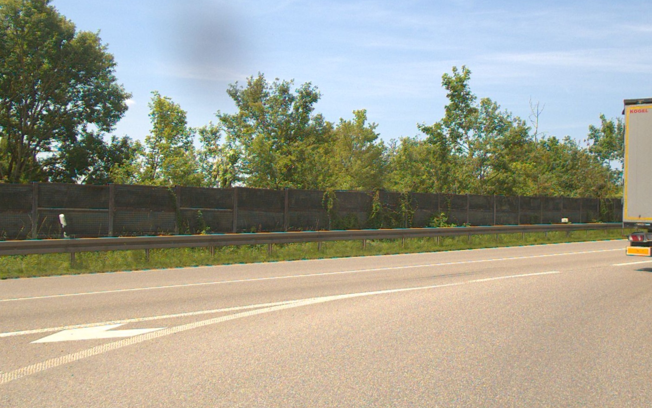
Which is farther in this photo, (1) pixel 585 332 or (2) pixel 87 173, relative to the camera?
(2) pixel 87 173

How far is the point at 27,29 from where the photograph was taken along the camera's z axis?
29014 mm

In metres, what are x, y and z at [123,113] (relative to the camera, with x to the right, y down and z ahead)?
(-7.98, -3.40, 29.81)

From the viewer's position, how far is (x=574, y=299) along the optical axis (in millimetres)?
12378

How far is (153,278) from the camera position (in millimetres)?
16593

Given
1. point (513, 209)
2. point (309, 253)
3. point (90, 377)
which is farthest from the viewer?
point (513, 209)

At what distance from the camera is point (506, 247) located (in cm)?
2869

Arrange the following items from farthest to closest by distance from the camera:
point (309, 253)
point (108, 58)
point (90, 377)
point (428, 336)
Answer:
1. point (108, 58)
2. point (309, 253)
3. point (428, 336)
4. point (90, 377)

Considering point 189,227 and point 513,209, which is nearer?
point 189,227

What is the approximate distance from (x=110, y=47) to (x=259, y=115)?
6319 millimetres

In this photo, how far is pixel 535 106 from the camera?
4149cm

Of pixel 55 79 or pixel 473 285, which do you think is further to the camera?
pixel 55 79

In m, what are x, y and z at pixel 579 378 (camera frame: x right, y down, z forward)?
(2.36, 1.55, 6.91)

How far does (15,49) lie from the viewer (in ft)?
98.6

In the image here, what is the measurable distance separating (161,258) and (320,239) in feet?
17.6

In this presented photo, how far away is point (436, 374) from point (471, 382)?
13.2 inches

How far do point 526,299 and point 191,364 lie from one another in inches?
268

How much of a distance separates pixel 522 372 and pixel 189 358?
327 cm

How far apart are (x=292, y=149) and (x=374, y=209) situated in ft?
14.9

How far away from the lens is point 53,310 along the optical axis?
36.7 feet

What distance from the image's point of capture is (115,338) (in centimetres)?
863

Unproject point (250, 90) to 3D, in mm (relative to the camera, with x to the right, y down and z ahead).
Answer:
(-3151, -4505, 31444)

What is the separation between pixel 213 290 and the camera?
44.8 feet
